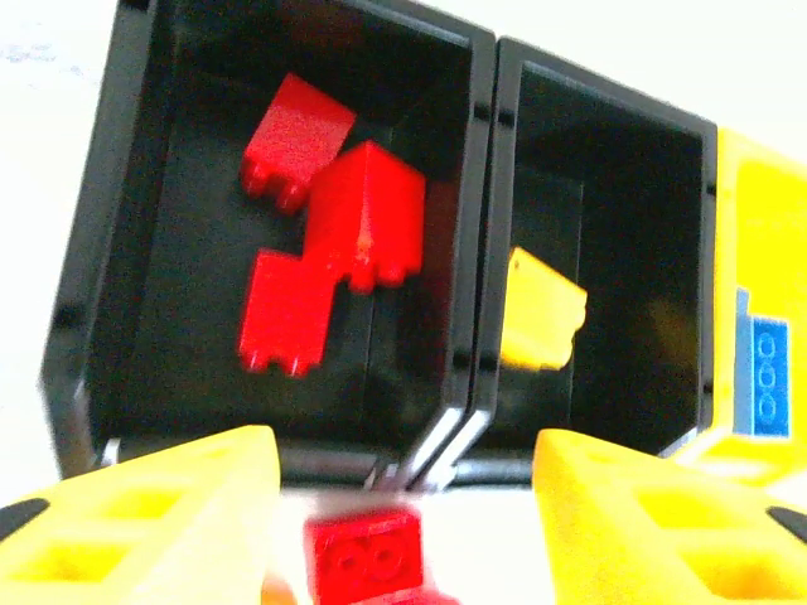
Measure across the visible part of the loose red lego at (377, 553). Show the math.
Actual size ≈ 4.9 cm
Endpoints: (308, 562), (421, 549)
Size in the image = √((421 − 308)² + (562 − 549)²) = 114 px
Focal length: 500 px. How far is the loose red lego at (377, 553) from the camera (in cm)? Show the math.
Distance = focal length × actual size ÷ size in the image = 500 × 4.9 ÷ 114 = 21.5 cm
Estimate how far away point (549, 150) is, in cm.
25.1
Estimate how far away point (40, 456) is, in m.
0.183
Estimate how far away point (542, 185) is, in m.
0.279
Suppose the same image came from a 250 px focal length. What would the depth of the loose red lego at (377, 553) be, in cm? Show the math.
Distance = focal length × actual size ÷ size in the image = 250 × 4.9 ÷ 114 = 10.7 cm
